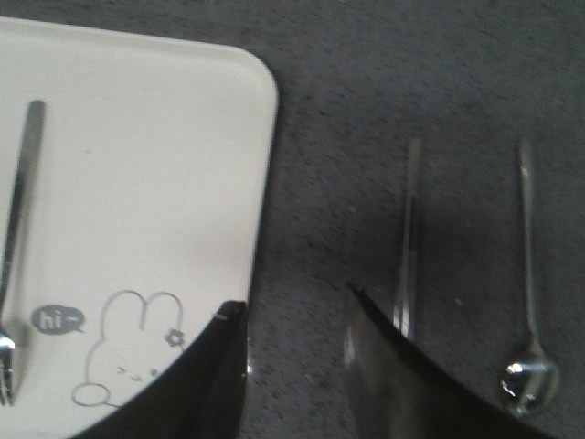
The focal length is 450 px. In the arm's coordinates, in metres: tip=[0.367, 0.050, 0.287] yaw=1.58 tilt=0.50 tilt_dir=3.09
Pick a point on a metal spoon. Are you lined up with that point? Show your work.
Metal spoon: pixel (528, 381)
Spot straight below the gripper: (290, 296)
Gap right in the picture: about 0.151 m
Gap up in the picture: about -0.056 m
Picture right, in the arm's axes = (cos(yaw), sin(yaw)) = (cos(1.58), sin(1.58)) = (-0.009, 1.000)
Picture up, in the arm's axes = (-sin(yaw), cos(yaw)) = (-1.000, -0.009)
Move = gap right * picture right + gap up * picture up = 0.151 * (-0.009, 1.000) + (-0.056) * (-1.000, -0.009) = (0.055, 0.152) m
Goal = tip + move = (0.367, 0.050) + (0.055, 0.152) = (0.422, 0.202) m
Length of the move = sqrt(0.055^2 + 0.152^2) = 0.162 m
Lined up (within 0.02 m)? 0.162 >= 0.02, so no
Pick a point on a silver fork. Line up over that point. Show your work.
Silver fork: pixel (35, 114)
Spot straight below the gripper: (290, 296)
Gap right in the picture: about -0.158 m
Gap up in the picture: about 0.117 m
Picture right, in the arm's axes = (cos(yaw), sin(yaw)) = (cos(1.58), sin(1.58)) = (-0.009, 1.000)
Picture up, in the arm's axes = (-sin(yaw), cos(yaw)) = (-1.000, -0.009)
Move = gap right * picture right + gap up * picture up = -0.158 * (-0.009, 1.000) + 0.117 * (-1.000, -0.009) = (-0.116, -0.159) m
Goal = tip + move = (0.367, 0.050) + (-0.116, -0.159) = (0.251, -0.109) m
Length of the move = sqrt((-0.116)^2 + (-0.159)^2) = 0.197 m
Lined up already (within 0.02 m)? 0.197 >= 0.02, so no
